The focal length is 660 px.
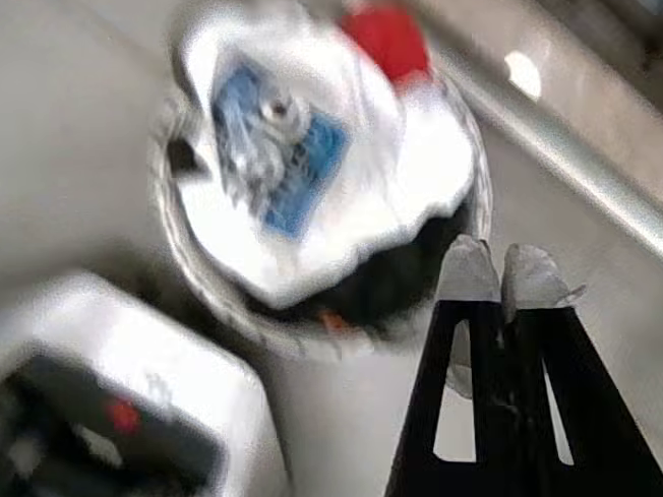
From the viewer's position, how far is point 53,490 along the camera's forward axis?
0.844 meters

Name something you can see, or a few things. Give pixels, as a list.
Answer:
- garment (318, 163)
- red cloth (388, 41)
- laundry basket (196, 273)

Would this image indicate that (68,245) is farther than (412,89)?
Yes

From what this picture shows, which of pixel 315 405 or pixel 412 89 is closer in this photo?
pixel 412 89

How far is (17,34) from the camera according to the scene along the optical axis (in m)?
1.028

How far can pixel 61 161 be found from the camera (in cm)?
104.7

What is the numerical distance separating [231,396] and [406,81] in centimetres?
42.1

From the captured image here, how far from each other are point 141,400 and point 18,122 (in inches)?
19.02

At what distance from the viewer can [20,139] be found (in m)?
1.045

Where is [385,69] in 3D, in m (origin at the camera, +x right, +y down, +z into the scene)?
(0.057, -0.182, 0.677)

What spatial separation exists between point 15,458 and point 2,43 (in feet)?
1.905

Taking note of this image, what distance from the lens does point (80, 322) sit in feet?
2.722

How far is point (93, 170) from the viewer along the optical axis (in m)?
1.045

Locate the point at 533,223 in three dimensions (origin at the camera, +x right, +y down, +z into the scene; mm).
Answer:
(313, -41, 990)

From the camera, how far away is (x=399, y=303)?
73.1 centimetres

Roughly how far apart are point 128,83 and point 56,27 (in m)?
0.121

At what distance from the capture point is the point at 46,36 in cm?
102.7
